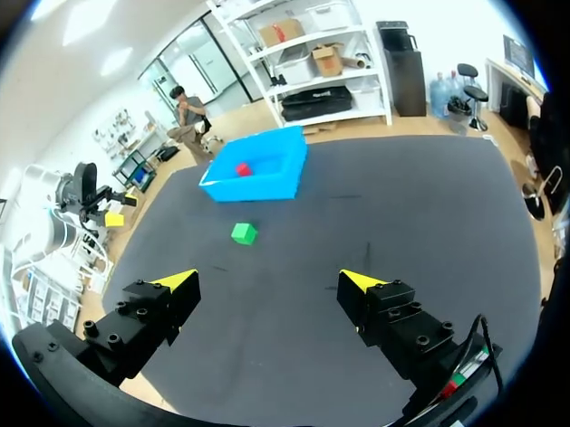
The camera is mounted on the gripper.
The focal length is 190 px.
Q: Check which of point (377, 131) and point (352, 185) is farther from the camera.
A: point (377, 131)
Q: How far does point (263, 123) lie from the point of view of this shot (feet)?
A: 7.9
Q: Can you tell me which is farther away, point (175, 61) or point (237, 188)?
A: point (175, 61)
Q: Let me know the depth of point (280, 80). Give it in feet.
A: 4.9
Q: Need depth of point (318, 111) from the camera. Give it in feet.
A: 5.4
